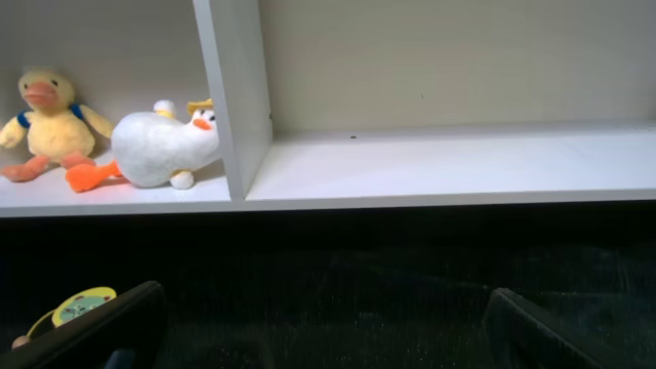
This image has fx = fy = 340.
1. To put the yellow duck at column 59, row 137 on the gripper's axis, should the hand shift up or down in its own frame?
down
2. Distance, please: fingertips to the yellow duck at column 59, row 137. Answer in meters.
0.428 meters
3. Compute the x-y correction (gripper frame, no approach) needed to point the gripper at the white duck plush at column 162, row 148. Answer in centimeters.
left 16.3 centimeters, down 4.6 centimeters
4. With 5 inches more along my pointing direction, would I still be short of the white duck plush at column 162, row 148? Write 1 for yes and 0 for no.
1
